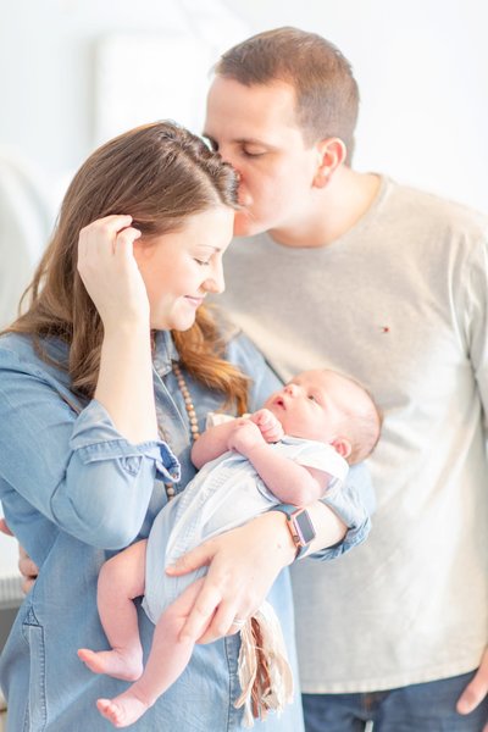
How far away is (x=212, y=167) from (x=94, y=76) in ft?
4.03

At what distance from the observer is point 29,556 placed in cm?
145

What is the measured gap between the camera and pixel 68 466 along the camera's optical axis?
122 centimetres

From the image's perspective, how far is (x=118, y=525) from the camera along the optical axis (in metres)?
1.21

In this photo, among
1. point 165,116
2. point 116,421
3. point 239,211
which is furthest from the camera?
point 165,116

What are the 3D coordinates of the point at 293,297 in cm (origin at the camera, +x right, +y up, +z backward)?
(8, 11, -173)

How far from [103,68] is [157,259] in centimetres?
131

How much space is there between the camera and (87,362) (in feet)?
4.47

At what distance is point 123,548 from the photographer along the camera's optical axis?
132cm

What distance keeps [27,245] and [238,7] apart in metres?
0.89

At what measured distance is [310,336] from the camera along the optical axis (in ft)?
5.63

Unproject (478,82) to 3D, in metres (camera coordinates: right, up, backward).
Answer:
(0.62, 0.75, -2.79)

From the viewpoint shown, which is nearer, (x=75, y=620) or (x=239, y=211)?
(x=75, y=620)

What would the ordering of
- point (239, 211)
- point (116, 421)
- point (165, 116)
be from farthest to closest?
point (165, 116)
point (239, 211)
point (116, 421)

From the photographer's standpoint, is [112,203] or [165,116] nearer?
[112,203]

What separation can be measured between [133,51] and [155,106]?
0.14 meters

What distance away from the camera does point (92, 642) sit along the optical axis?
1322 mm

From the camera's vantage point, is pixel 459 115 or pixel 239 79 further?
pixel 459 115

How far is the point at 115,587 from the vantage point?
4.21 feet

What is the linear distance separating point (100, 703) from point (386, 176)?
1000 mm

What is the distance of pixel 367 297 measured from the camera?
170 cm

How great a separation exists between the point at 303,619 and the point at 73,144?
4.52 feet

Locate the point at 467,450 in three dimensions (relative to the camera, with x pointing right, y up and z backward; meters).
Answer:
(0.36, -0.14, -1.71)
